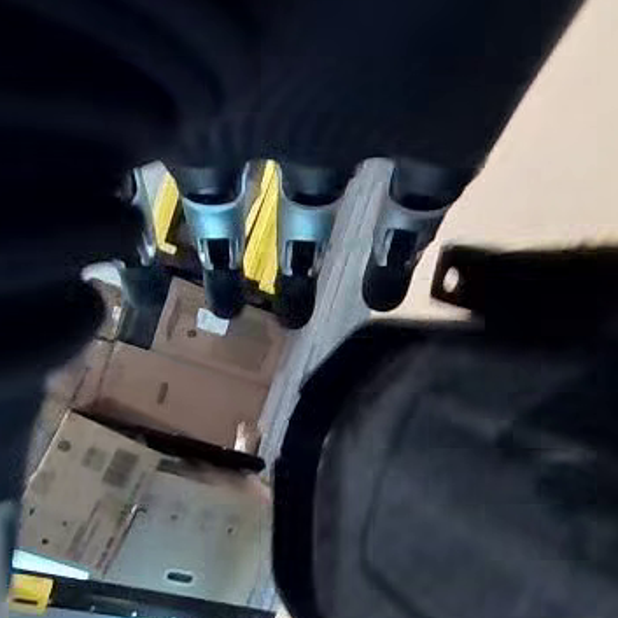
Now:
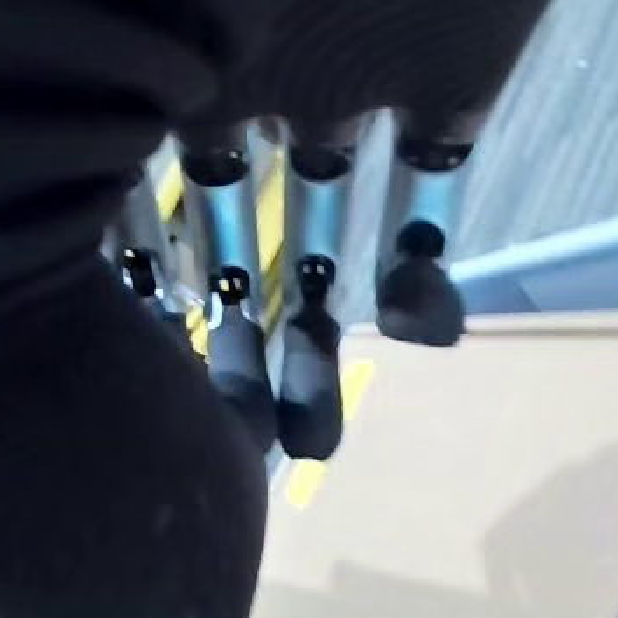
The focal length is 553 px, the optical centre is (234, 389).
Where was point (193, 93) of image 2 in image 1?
on the gripper
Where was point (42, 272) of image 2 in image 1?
on the gripper
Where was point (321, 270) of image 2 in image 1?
moved
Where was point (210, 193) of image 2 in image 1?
on the gripper
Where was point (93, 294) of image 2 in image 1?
on the gripper
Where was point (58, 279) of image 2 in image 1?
on the gripper
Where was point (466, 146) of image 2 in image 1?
on the gripper
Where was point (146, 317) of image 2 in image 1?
on the gripper
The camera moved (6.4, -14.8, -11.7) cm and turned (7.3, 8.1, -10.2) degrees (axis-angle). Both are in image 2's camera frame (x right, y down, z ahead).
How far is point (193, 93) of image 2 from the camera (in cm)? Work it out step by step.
Same point in image 1: it moves with the camera, so can't triangulate
Estimated depth: about 6.2 cm
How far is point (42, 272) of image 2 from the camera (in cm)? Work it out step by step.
Same point in image 1: it moves with the camera, so can't triangulate
Estimated depth: about 6.4 cm
